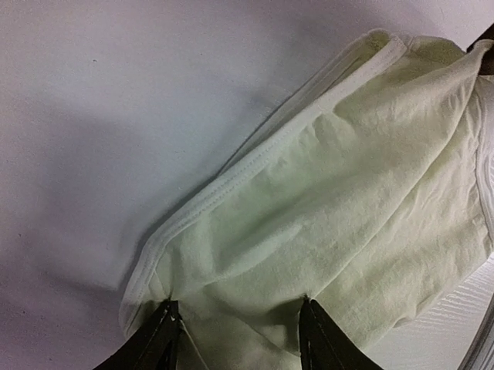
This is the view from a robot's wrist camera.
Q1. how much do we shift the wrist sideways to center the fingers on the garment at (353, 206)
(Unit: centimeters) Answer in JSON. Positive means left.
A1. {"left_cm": -4.3}

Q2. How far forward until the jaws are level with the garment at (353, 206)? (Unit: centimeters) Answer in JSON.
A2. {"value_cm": 1.8}

